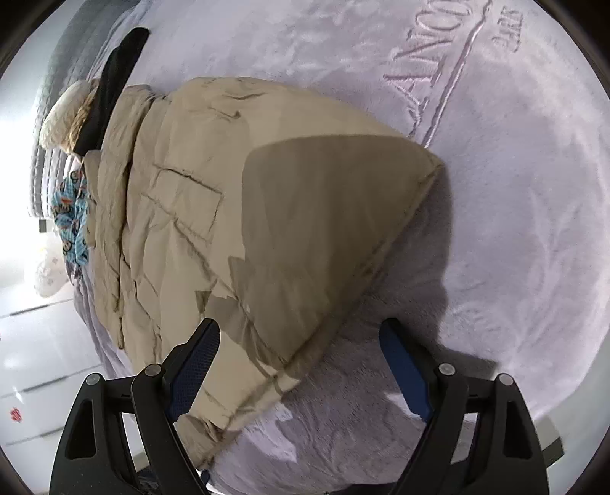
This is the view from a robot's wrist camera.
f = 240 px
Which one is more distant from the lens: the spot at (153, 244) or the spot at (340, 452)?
spot at (153, 244)

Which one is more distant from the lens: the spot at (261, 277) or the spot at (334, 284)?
spot at (261, 277)

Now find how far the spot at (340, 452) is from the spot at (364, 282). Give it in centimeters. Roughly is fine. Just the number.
13

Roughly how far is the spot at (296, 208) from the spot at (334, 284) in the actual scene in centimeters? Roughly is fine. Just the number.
4

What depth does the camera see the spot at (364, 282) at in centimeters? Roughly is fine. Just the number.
11

